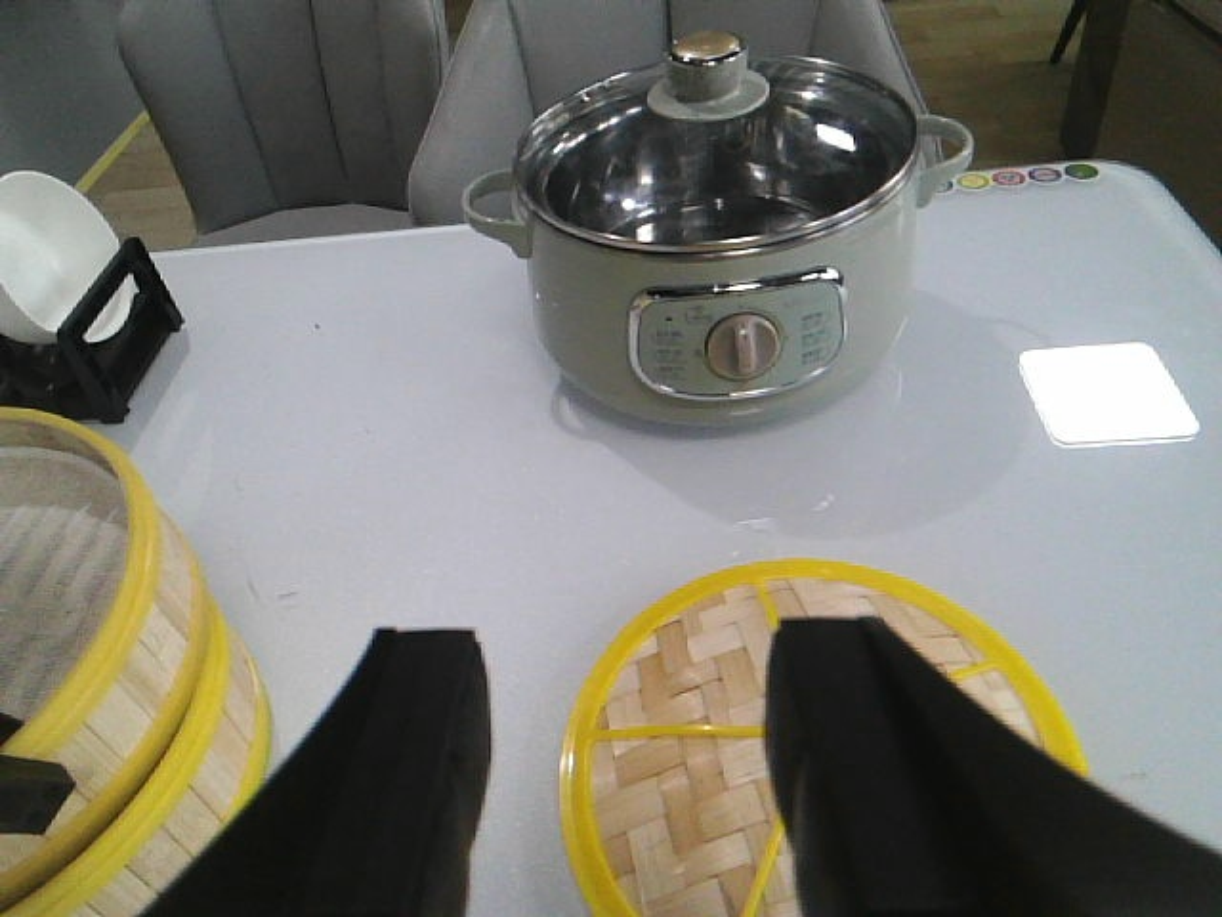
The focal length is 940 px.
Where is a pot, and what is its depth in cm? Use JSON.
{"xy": [673, 258], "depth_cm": 48.6}
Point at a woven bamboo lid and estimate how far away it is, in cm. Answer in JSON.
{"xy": [673, 826], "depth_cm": 38.1}
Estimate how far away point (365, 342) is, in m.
0.699
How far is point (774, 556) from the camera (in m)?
0.512
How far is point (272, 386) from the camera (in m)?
0.672
